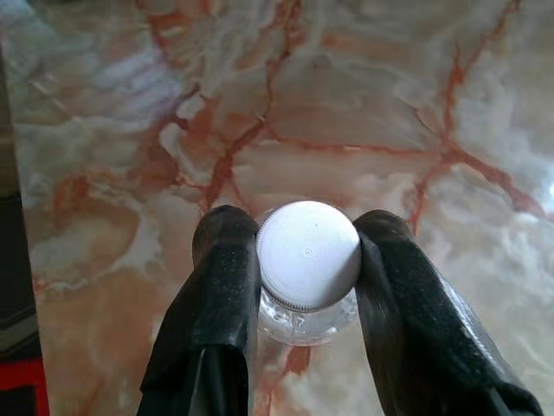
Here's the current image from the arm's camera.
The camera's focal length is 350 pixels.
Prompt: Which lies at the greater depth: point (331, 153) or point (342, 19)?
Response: point (342, 19)

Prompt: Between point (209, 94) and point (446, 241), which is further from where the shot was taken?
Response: point (209, 94)

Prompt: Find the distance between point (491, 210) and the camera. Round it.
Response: 0.24 metres

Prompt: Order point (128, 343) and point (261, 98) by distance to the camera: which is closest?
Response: point (128, 343)

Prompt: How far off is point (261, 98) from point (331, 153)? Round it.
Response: 0.08 metres

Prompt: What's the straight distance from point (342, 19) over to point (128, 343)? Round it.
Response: 0.33 metres

